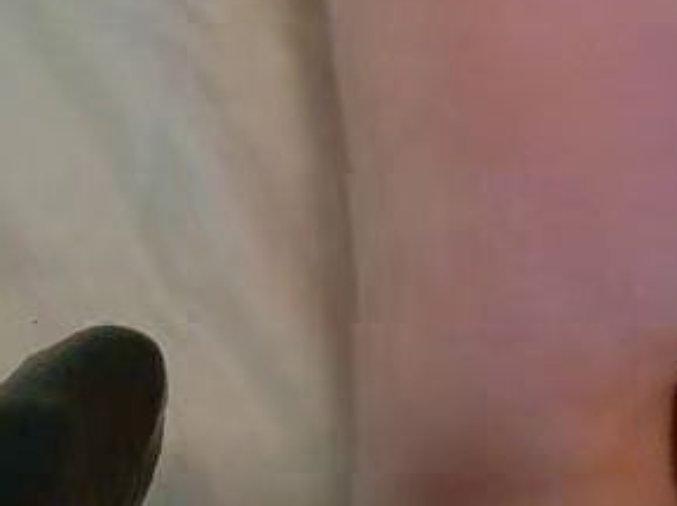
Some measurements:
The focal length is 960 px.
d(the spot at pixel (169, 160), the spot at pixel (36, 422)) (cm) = 13.3
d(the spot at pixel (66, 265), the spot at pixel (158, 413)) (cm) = 10.0
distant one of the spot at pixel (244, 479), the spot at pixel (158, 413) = spot at pixel (244, 479)
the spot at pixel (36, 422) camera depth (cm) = 7.8
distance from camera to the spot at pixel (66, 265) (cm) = 19.1
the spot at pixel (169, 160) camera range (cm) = 20.6
